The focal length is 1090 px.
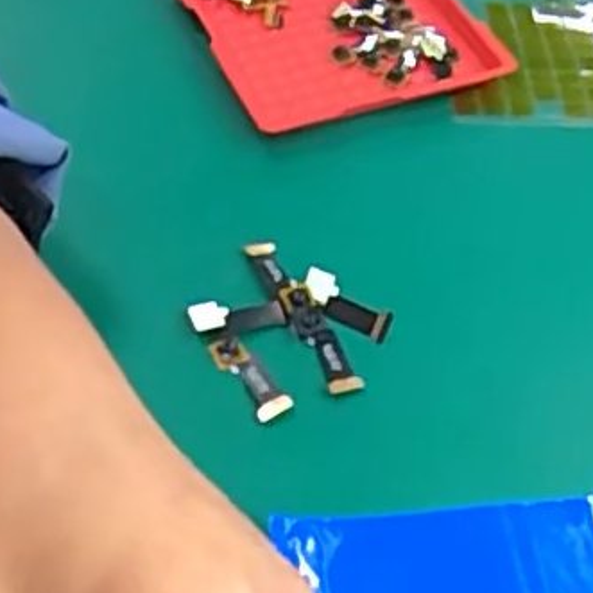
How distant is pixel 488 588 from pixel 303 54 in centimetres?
20.2

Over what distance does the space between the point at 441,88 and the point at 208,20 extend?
0.295ft

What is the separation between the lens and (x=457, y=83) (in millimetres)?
381

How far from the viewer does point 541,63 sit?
39.6 centimetres

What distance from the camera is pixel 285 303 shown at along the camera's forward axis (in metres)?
0.316

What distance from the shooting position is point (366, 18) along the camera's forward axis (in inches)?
15.81

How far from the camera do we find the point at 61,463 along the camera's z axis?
0.179 meters

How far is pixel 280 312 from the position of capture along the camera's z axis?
1.035ft

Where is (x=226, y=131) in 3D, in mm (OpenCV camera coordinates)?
(-23, -55, 360)

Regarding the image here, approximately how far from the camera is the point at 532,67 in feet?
1.296

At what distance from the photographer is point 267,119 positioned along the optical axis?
1.209ft

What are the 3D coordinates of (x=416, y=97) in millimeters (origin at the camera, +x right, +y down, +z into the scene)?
(42, -70, 374)

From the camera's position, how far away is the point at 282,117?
0.368m

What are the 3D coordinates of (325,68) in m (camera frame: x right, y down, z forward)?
(0.010, -0.082, 0.385)
